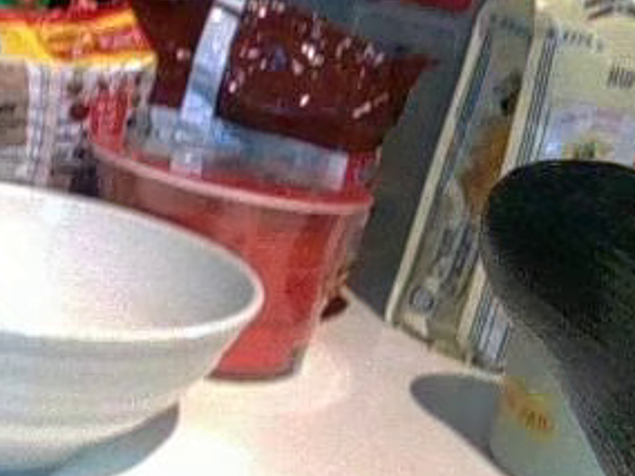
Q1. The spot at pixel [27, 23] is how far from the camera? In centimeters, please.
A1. 42.3 centimeters.

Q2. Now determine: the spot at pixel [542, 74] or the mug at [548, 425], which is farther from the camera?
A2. The spot at pixel [542, 74].

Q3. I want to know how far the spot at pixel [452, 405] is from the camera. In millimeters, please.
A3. 433 millimeters.

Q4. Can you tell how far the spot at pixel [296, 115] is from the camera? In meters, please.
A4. 0.473 meters.

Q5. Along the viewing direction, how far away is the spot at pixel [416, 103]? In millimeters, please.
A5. 533 millimeters.

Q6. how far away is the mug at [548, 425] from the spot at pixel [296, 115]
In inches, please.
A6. 7.8 inches.

